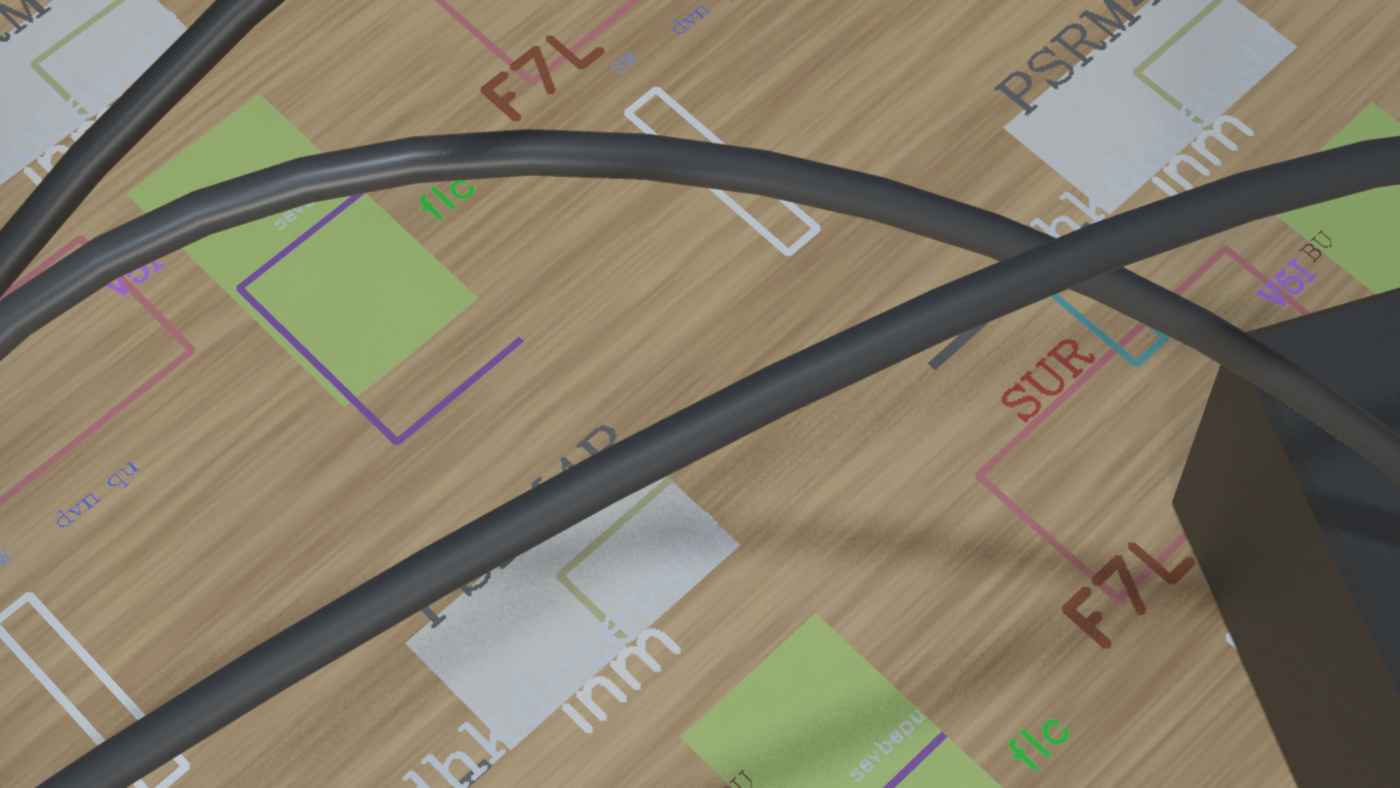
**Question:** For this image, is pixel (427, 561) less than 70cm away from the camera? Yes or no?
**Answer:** yes

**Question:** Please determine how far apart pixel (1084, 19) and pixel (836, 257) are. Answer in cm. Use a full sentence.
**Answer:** Measured in 3D, the distance from pixel (1084, 19) to pixel (836, 257) is 8.7cm.

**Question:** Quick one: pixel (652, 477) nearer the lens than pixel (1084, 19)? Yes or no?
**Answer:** yes

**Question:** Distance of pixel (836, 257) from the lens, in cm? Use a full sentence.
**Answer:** The distance from the camera to pixel (836, 257) is 57.6cm.

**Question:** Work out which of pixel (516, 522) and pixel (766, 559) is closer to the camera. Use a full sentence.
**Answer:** Comparing how far pixel (516, 522) and pixel (766, 559) are from the camera, the nearer is pixel (516, 522).

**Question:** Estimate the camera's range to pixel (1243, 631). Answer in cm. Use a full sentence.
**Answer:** The camera depth at pixel (1243, 631) is 52.3cm.

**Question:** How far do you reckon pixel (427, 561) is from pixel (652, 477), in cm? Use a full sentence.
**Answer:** Measured point to point, pixel (427, 561) and pixel (652, 477) are 2.9cm apart.

